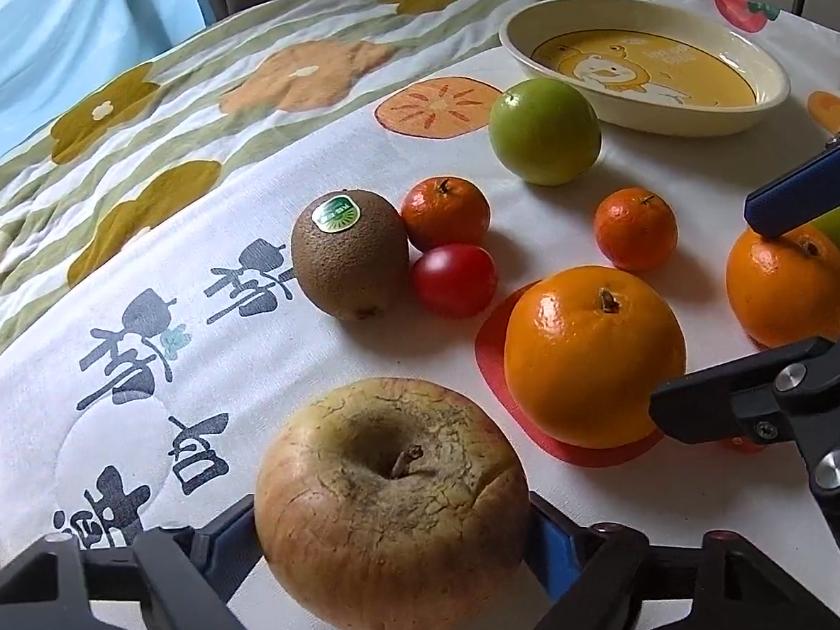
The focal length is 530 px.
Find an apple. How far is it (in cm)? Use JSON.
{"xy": [392, 509], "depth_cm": 10.8}
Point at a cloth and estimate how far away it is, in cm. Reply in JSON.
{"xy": [273, 345], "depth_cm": 22.3}
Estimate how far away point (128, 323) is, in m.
0.250
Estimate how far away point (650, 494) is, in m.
0.160
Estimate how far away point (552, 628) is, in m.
0.067
